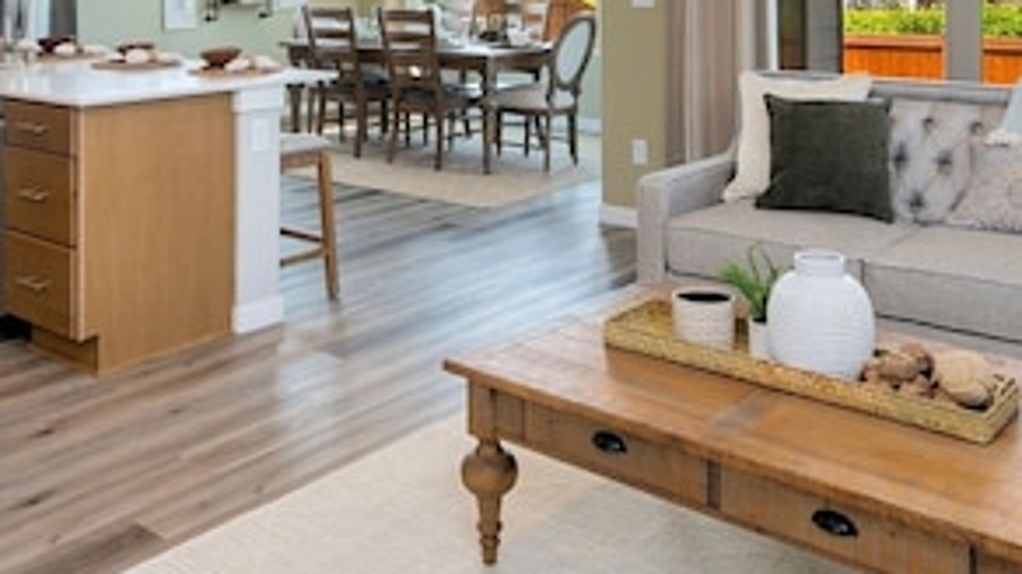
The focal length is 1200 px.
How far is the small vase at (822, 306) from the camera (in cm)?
237.7
